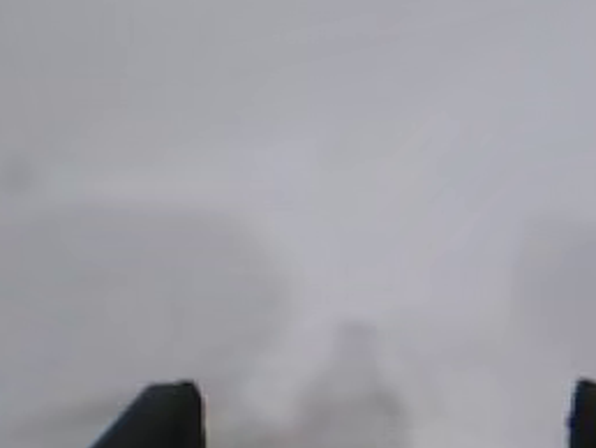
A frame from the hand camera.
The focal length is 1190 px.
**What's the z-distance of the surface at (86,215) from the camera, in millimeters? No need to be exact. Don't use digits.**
Three hundred eight millimetres

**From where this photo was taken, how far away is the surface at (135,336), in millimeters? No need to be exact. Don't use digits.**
Two hundred ninety-six millimetres

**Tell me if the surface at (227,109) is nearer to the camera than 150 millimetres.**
No

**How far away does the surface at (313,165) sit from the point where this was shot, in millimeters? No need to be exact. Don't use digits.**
Three hundred thirteen millimetres

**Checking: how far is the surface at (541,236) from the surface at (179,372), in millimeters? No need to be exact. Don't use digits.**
One hundred millimetres

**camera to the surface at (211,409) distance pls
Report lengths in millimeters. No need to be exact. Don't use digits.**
Two hundred ninety-seven millimetres

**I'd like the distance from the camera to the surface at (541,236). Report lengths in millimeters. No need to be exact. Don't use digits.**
Three hundred eleven millimetres

